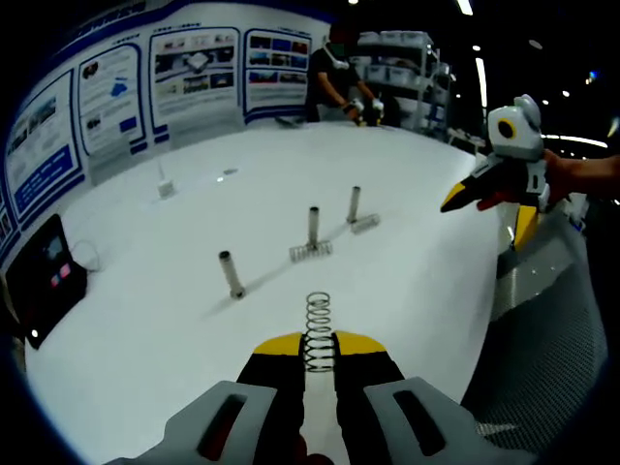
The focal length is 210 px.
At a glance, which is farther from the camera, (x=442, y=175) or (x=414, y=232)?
(x=442, y=175)

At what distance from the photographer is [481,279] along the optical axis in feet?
0.738

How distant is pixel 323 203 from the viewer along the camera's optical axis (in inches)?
14.22

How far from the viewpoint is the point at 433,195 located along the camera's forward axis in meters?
0.430

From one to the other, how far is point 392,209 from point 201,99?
6.978 ft

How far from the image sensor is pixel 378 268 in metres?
0.244

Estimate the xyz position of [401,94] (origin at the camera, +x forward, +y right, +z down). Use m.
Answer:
(2.030, 1.155, -1.870)

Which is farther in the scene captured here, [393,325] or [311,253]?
[311,253]

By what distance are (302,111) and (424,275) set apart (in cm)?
282.0

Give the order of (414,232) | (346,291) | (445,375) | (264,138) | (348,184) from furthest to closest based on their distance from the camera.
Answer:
(264,138), (348,184), (414,232), (346,291), (445,375)

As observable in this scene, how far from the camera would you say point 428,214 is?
0.356 m

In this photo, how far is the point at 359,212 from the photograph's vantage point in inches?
13.62

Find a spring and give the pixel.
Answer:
(319, 325)

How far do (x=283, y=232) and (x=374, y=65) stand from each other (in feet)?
9.164

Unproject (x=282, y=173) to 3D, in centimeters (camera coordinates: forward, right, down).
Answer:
(46.8, -7.3, -15.1)

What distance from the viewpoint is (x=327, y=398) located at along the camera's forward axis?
0.129m

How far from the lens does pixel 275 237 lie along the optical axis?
0.930 ft

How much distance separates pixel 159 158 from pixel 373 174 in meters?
0.893
